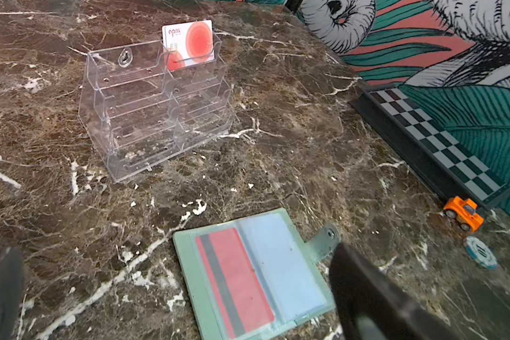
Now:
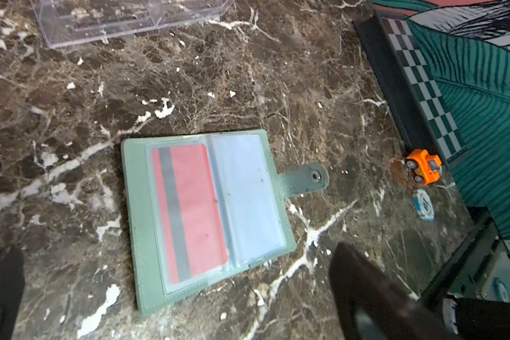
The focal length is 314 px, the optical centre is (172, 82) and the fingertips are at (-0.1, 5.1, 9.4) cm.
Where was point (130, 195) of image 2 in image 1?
[186, 274]
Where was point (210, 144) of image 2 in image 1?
[240, 227]
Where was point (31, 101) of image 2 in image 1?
[111, 219]
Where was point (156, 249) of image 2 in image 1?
[212, 313]
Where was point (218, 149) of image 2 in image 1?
[246, 230]
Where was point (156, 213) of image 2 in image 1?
[207, 284]
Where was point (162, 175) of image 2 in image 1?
[206, 255]
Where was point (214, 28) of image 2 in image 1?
[225, 140]
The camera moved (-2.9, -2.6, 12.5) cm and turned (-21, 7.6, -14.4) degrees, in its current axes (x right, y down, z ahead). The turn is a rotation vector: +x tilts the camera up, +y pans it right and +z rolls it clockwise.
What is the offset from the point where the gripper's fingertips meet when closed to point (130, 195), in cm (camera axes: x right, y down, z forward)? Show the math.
In image 1: (186, 274)
Lens distortion: small, but non-square pixels can throw off triangulation
Depth ≈ 21.4 cm
Right of the camera ≈ -2.9 cm
Down from the camera ≈ 7.2 cm
Offset = (right, down, depth) - fingertips = (-2.9, 7.2, 21.4) - (-0.1, 5.1, 9.4) = (-2.8, 2.1, 12.0) cm
Between the fingers? no
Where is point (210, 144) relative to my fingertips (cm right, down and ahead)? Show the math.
In image 1: (240, 227)
Lens distortion: small, but non-square pixels can throw off triangulation
Depth ≈ 26.8 cm
Right of the camera ≈ 3.2 cm
Down from the camera ≈ 5.0 cm
Offset = (right, down, depth) - fingertips = (3.2, 5.0, 26.8) - (-0.1, 5.1, 9.4) = (3.3, -0.1, 17.4) cm
Between the fingers? no
